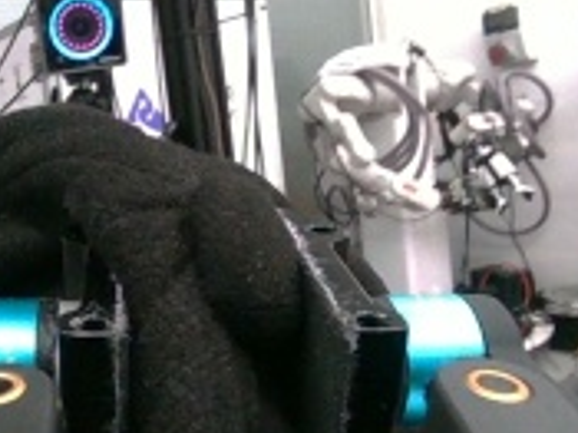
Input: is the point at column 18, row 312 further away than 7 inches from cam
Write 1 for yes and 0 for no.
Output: 0
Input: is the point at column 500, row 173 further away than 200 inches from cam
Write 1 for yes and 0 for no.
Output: 0
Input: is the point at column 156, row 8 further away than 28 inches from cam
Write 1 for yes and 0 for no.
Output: 1
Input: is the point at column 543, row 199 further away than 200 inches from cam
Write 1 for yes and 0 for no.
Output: 0
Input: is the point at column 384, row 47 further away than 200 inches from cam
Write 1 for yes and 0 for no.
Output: 0
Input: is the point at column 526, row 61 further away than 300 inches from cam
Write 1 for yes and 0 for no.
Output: 0
